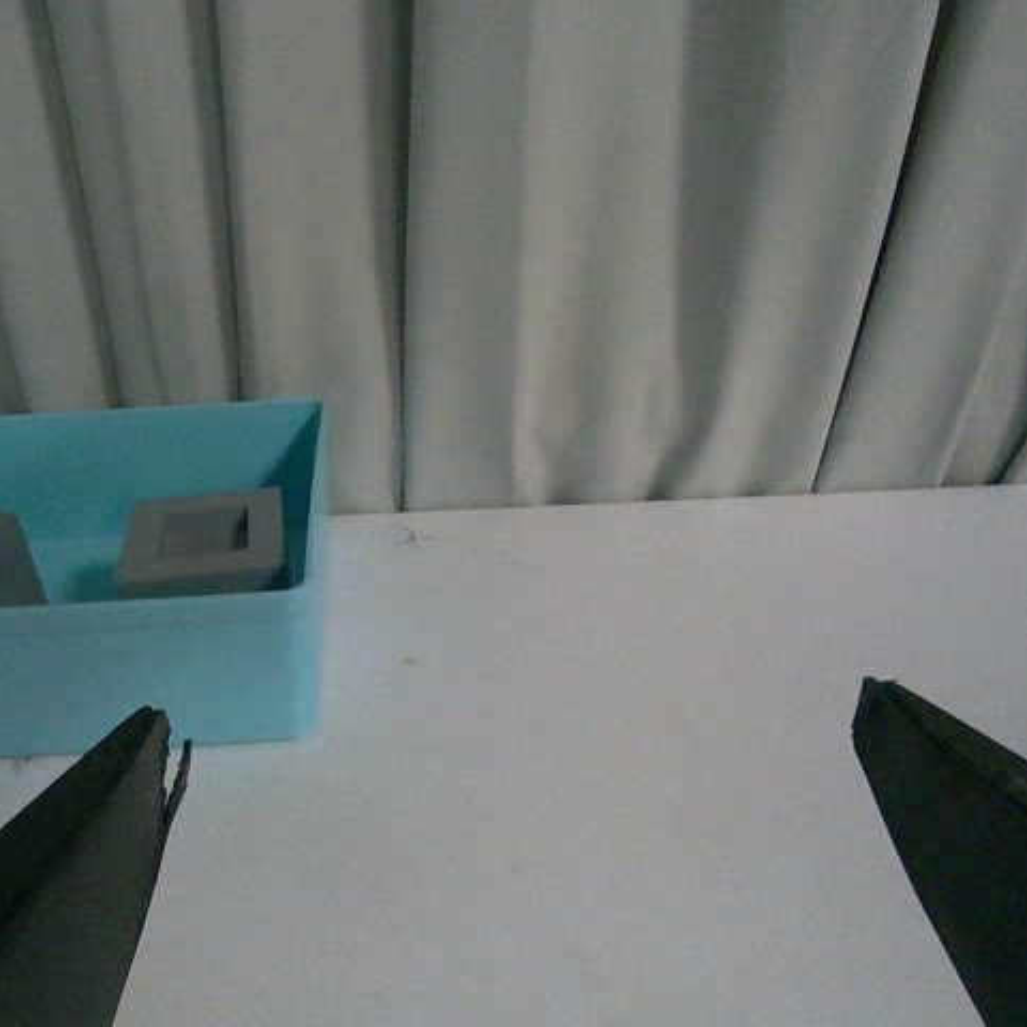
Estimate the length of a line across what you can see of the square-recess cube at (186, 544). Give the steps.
True size ≈ 8.8 cm
Opposite edges: (124, 549), (284, 538)
Apparent size = √((284 - 124)² + (549 - 538)²) = 160 px
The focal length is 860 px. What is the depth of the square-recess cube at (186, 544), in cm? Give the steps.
Distance = focal length × true size / apparent size = 860 × 8.8 / 160 = 47.3 cm
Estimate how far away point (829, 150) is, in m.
0.514
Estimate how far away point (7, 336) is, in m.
0.565
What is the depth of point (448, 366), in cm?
58.5
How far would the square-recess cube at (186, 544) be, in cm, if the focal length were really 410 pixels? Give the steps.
Distance = focal length × true size / apparent size = 410 × 8.8 / 160 = 22.6 cm
